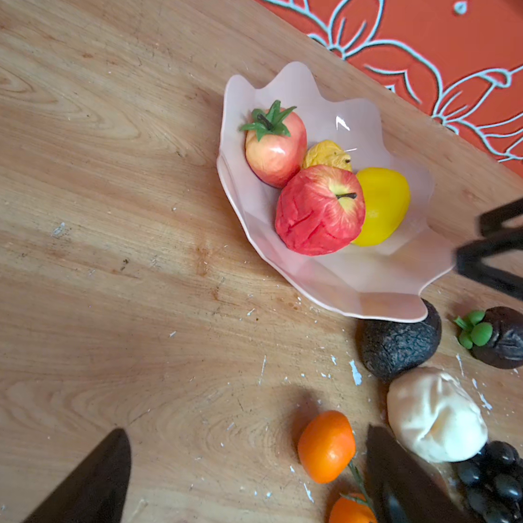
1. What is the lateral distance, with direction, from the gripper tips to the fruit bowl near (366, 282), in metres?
Right 0.115 metres
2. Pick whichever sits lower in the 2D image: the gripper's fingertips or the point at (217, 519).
The point at (217, 519)
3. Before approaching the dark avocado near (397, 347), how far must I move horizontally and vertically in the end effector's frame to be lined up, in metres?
Right 0.127 metres, then down 0.087 metres
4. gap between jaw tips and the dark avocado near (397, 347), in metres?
Roughly 0.210 metres
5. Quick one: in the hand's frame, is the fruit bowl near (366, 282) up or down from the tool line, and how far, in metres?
Down 0.060 metres
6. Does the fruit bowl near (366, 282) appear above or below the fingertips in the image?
Above
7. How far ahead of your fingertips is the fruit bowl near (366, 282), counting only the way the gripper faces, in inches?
Roughly 7.7 inches
